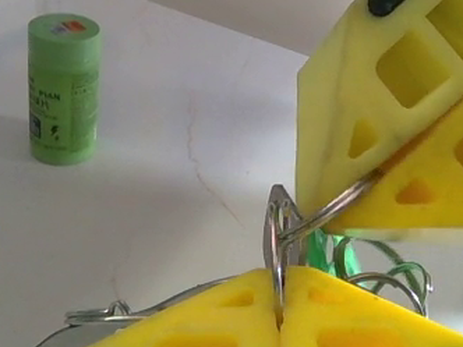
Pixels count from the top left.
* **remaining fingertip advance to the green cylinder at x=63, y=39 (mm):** 284
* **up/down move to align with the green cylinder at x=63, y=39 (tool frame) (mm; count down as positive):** 57
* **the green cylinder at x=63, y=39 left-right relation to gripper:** left
